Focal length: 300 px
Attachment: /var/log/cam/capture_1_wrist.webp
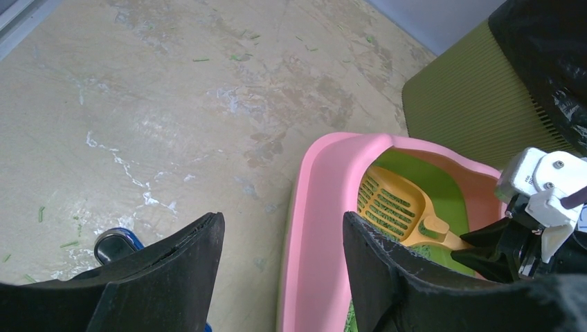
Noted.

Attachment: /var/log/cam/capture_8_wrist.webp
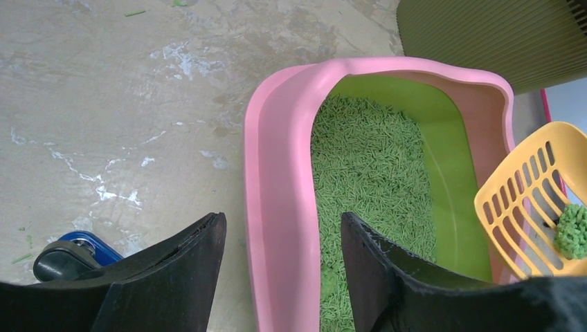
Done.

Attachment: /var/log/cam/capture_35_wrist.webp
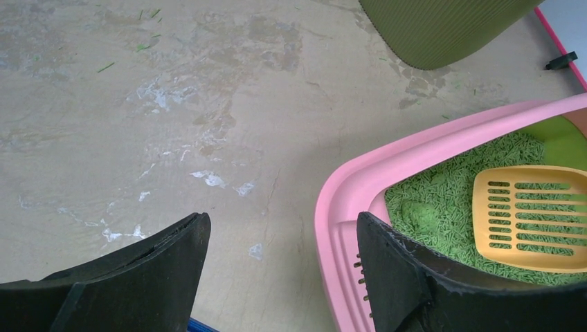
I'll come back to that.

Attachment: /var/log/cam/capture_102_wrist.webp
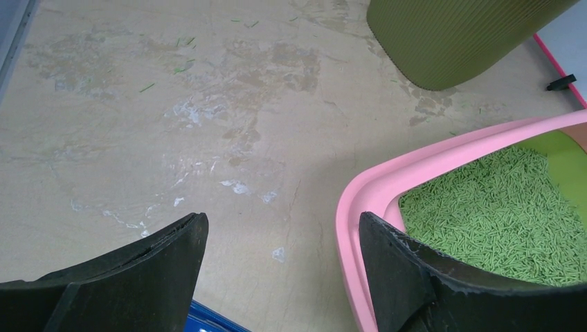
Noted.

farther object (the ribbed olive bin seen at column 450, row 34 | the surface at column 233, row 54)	the surface at column 233, row 54
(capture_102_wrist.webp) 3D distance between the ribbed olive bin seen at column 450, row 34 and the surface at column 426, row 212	22.4 centimeters
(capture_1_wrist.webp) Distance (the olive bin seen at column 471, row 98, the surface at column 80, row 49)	50.1 centimeters
